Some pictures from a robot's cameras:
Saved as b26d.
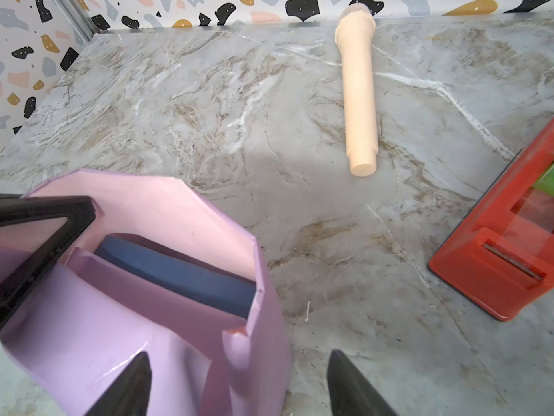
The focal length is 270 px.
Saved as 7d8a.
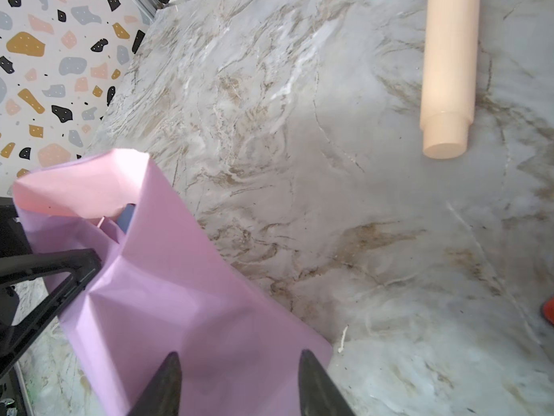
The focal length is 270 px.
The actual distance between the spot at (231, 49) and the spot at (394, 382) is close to 42 cm.
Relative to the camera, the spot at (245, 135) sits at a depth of 33 cm.
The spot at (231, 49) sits 40 cm from the camera.
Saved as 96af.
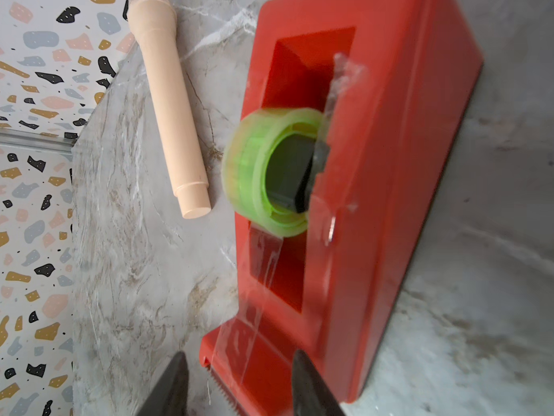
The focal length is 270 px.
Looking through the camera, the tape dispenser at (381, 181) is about 8 cm away.
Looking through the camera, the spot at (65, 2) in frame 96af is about 34 cm away.
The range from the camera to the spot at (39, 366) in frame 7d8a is 36 cm.
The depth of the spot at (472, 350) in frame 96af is 11 cm.
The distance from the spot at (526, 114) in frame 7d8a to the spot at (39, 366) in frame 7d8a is 62 cm.
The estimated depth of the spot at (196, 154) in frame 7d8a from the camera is 36 cm.
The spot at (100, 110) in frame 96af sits 48 cm from the camera.
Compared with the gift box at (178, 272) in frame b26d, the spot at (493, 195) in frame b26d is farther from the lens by 9 cm.
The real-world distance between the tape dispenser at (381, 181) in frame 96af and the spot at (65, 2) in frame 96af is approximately 48 cm.
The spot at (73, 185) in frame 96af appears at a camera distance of 64 cm.
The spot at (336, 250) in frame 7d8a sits 23 cm from the camera.
